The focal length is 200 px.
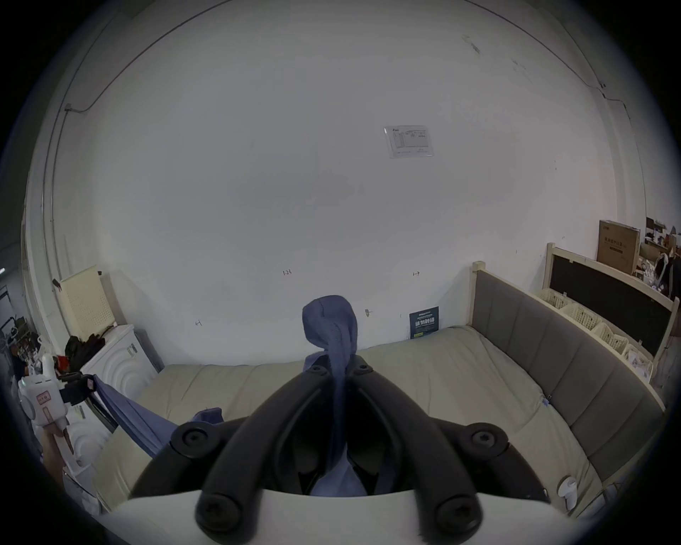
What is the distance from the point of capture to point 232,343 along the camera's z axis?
101.9 centimetres

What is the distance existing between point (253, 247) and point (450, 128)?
114.9cm

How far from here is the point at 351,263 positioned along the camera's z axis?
0.92 metres

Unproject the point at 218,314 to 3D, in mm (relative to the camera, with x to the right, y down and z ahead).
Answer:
(-674, 233, 966)

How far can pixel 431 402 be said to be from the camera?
589 mm

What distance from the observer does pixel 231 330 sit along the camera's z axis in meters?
1.00

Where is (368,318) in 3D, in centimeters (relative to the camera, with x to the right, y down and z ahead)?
(14.3, 23.3, 101.1)

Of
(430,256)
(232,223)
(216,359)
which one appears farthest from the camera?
(216,359)

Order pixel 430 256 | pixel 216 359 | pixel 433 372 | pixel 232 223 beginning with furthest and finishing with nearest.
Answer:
1. pixel 216 359
2. pixel 430 256
3. pixel 232 223
4. pixel 433 372

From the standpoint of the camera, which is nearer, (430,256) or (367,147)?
(367,147)

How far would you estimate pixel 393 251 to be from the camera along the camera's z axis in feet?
3.02

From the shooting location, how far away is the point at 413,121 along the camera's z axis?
73.7 centimetres

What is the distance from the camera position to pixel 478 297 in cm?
86.3

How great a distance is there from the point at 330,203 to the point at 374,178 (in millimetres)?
226

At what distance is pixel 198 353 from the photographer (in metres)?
1.04

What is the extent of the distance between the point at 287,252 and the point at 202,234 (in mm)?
461

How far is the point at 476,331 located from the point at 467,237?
496 millimetres

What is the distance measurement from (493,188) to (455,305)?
703mm

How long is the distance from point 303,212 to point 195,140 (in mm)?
710

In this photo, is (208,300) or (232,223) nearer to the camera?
(232,223)

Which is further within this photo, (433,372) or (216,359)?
(216,359)

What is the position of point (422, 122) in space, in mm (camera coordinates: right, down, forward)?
(392, -720, 739)

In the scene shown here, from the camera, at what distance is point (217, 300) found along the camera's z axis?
94.2cm
